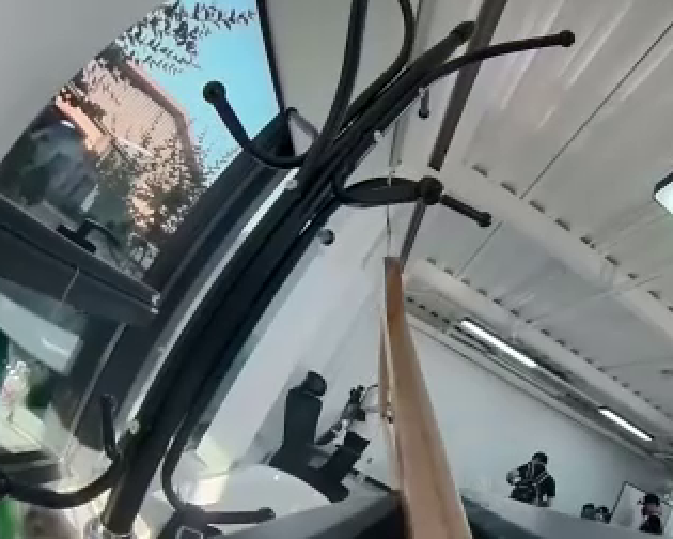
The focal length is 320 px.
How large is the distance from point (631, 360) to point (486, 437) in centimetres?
213.2

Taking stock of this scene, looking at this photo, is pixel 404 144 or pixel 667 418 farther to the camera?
pixel 667 418

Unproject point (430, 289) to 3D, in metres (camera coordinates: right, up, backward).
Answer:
(1.110, -0.224, -3.750)

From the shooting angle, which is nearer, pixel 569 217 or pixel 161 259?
pixel 161 259

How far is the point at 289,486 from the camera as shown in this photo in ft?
5.239

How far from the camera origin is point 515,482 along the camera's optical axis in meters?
2.638

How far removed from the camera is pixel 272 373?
1.769 m

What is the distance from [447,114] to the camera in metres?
1.665

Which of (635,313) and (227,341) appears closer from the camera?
(227,341)

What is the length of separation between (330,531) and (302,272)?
5.935 feet

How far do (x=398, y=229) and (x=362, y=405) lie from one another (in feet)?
6.103

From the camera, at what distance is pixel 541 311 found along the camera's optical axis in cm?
287.0

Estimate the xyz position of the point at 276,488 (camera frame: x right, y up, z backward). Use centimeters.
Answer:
(-37.9, -114.8, -151.9)

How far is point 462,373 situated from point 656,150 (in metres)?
3.534

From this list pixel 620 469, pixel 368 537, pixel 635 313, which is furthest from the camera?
pixel 620 469

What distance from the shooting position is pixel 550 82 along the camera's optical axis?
4.191ft

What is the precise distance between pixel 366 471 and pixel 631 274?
3927 mm

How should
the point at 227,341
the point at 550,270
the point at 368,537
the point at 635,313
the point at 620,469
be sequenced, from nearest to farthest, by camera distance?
the point at 368,537 → the point at 227,341 → the point at 635,313 → the point at 550,270 → the point at 620,469

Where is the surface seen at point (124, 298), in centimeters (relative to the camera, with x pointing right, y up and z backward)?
(-57.6, -5.7, -85.0)

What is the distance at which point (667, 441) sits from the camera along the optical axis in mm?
2559

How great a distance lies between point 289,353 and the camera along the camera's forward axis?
5.912ft

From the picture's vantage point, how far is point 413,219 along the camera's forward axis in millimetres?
2746

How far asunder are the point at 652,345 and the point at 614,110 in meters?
2.279
